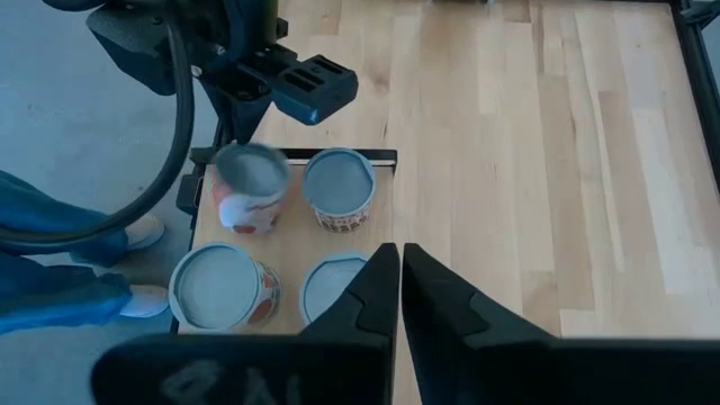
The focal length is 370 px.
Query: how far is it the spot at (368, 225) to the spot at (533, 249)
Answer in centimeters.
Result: 27.2
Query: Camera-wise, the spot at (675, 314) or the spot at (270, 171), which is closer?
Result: spot at (270, 171)
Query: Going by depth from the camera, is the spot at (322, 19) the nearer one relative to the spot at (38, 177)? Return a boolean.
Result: true
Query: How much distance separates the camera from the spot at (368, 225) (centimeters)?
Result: 36.1
